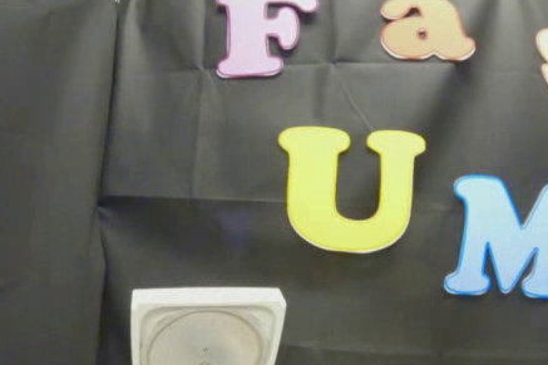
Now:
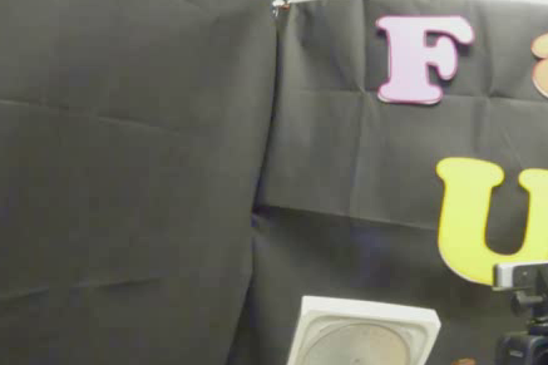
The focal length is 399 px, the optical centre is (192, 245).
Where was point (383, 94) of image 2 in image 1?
[221, 71]
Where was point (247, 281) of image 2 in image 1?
[101, 276]
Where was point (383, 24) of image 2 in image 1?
[223, 0]
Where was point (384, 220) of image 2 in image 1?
[230, 198]
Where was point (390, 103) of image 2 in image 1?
[229, 79]
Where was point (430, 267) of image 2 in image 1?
[285, 241]
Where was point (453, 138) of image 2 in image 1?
[295, 108]
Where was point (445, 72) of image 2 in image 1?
[287, 42]
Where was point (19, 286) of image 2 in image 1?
out of view
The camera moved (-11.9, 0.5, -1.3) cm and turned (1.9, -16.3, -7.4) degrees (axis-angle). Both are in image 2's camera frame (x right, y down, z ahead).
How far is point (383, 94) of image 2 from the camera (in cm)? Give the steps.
Match in image 1: (221, 71)
Lens distortion: too large to triangulate
Depth ≈ 104.0 cm
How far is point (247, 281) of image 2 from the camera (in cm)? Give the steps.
Match in image 1: (101, 276)
Lens distortion: too large to triangulate
Depth ≈ 128.0 cm
